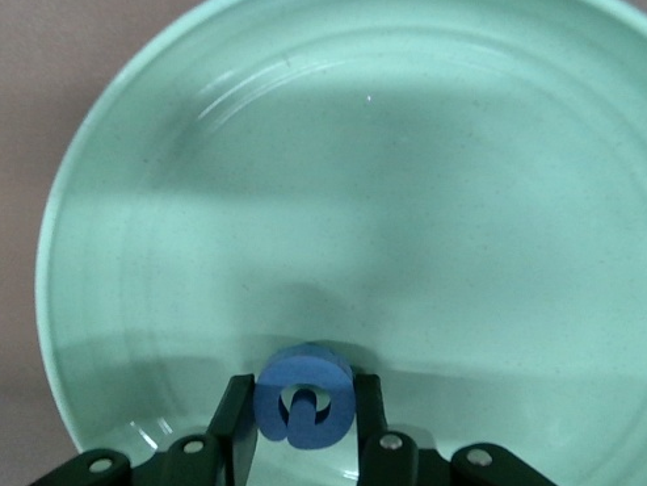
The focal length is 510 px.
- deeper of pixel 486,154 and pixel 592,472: Pixel 592,472.
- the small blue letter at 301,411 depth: 15 cm.
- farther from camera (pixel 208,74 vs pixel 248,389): Pixel 248,389.
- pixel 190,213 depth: 15 cm.
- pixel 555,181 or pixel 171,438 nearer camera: Pixel 555,181.
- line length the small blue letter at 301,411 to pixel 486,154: 9 cm.
